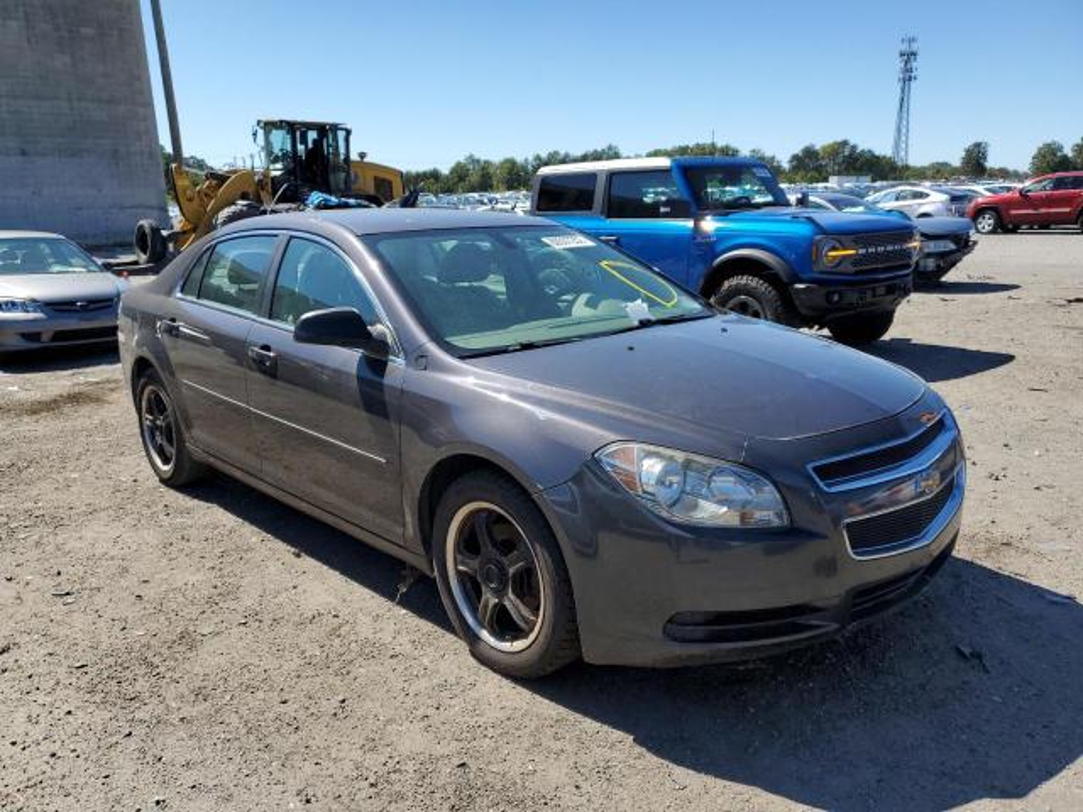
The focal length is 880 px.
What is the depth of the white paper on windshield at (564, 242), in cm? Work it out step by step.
Edges: (545, 244), (593, 239)
Actual span ≈ 25.2 cm
Apparent span = √((593 - 545)² + (244 - 239)²) = 48 px
Distance from the camera = focal length × actual span / apparent span = 880 × 25.2 / 48 = 462.0 cm
